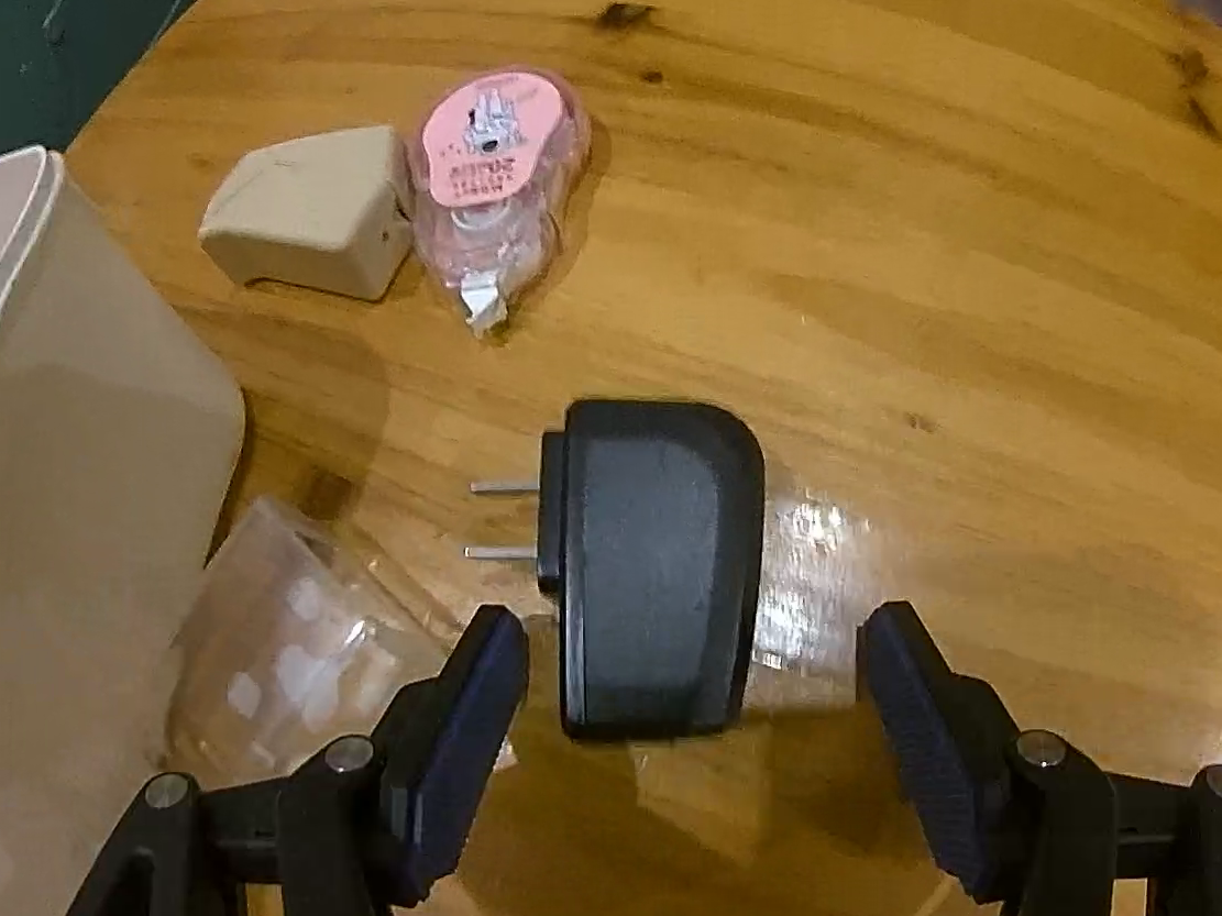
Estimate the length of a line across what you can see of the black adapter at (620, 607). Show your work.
Physical span: about 5.8 cm
Endpoints: (620, 400), (620, 739)
Apparent span = 739 - 400 = 339 px
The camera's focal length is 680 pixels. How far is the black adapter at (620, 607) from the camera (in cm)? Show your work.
Distance from the camera = focal length * physical span / apparent span = 680 * 5.8 / 339 = 11.6 cm
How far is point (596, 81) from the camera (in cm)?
18.5
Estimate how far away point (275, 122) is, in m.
0.191
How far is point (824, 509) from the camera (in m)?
0.135
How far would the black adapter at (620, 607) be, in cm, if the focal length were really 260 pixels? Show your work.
Distance from the camera = focal length * physical span / apparent span = 260 * 5.8 / 339 = 4.4 cm
